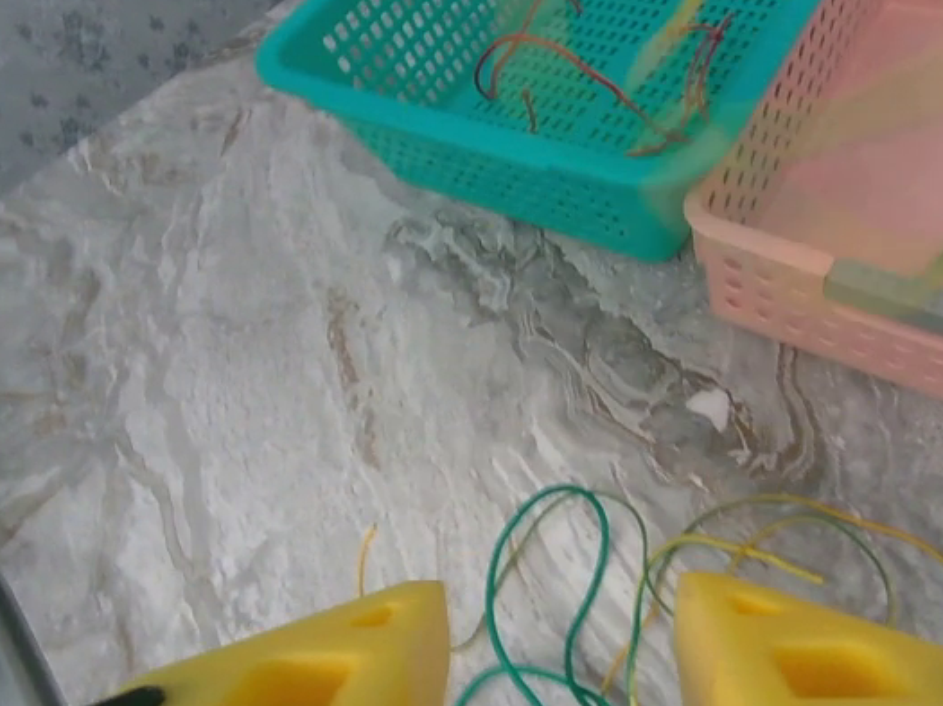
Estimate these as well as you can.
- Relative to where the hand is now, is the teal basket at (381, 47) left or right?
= left
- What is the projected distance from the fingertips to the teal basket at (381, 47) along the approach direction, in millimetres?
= 388
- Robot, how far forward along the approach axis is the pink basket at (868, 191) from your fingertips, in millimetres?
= 300
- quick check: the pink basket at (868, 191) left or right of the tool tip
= right
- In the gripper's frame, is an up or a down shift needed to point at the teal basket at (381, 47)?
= up
